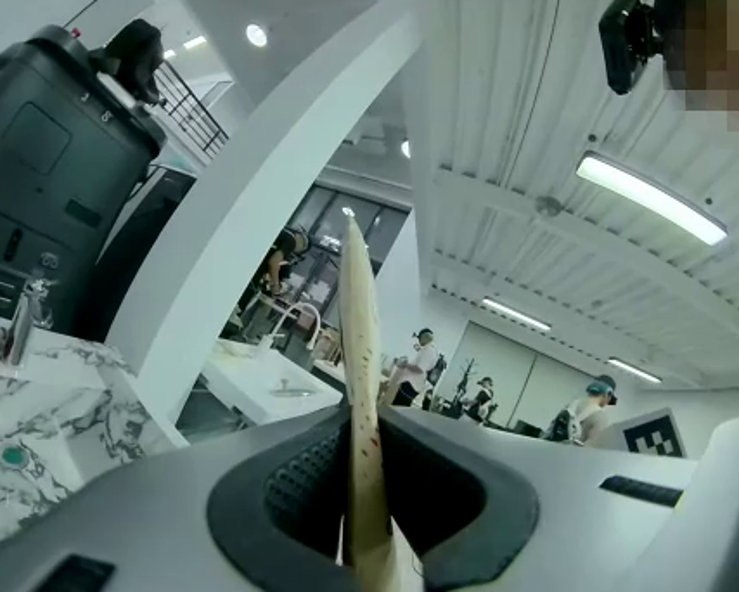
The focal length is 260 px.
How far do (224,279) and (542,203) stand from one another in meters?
2.089

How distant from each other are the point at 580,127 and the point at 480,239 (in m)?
2.048

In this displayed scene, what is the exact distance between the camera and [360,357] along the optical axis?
0.111 meters

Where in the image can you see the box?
(362, 419)

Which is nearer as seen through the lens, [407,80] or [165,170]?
[165,170]

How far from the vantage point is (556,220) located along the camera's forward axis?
2080mm

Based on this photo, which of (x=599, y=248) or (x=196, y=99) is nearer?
(x=599, y=248)

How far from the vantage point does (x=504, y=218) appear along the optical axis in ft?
8.759

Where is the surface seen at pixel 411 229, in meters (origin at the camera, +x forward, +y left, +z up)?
(6.056, -0.993, 1.583)

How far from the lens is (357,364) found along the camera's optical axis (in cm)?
10.9

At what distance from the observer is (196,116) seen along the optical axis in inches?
170.65

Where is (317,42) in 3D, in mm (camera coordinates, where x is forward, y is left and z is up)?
(3244, 833, 4246)

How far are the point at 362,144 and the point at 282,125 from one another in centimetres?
609.8

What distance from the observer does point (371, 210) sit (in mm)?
6466

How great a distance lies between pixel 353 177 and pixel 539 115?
5.940m

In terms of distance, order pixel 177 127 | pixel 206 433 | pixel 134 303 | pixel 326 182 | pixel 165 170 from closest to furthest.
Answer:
pixel 134 303 → pixel 165 170 → pixel 206 433 → pixel 177 127 → pixel 326 182

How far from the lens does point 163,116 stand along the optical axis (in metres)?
3.567

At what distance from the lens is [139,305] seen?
1.910ft
